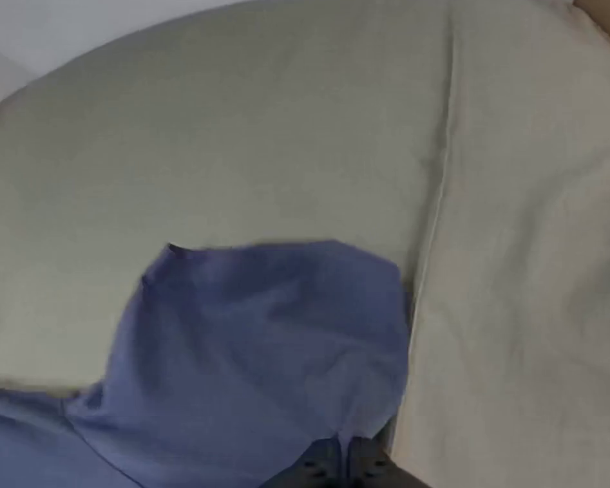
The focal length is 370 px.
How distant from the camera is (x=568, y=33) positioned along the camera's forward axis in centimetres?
40.2

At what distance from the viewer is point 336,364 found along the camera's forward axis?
0.19 metres

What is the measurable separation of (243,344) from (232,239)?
0.276ft

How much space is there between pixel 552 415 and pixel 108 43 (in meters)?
0.96

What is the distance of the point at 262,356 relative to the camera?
194 mm

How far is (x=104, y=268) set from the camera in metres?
0.27

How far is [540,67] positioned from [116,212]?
47.4 cm

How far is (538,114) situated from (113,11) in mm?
838

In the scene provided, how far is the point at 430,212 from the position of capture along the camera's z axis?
239 millimetres

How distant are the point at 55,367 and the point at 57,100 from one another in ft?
1.81

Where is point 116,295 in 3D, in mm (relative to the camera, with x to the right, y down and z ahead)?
(-142, 35, 251)

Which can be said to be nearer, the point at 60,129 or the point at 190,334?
the point at 190,334

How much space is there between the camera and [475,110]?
299 mm

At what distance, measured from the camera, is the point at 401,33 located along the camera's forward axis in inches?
16.37

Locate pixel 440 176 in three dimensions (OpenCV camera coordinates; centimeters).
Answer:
(9.9, -5.2, 25.7)

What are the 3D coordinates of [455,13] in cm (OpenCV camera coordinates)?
(21.1, -35.4, 45.2)

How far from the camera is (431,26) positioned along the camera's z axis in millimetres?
426

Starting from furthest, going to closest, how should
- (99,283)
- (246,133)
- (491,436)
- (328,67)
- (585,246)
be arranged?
(328,67), (246,133), (99,283), (585,246), (491,436)

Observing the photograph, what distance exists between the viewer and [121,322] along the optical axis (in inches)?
9.03

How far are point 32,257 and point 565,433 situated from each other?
451 mm

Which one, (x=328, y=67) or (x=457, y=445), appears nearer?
(x=457, y=445)

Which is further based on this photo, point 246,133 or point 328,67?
point 328,67

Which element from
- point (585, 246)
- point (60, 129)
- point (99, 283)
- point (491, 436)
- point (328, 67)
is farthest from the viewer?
point (60, 129)
